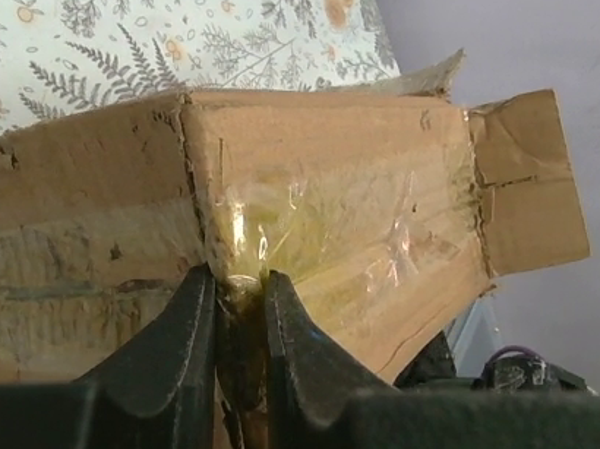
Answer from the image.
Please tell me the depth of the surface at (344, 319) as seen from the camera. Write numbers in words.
One hundred seventy-four millimetres.
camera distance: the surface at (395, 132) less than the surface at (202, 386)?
No.
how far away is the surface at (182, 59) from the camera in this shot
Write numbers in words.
Three hundred eighty-two millimetres.
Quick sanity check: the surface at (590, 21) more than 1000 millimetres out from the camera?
No.
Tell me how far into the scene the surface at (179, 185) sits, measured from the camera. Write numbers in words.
One hundred thirty-one millimetres.
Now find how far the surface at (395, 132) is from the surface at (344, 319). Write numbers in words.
Eighty-two millimetres.
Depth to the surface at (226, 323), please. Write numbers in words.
One hundred twenty-nine millimetres.
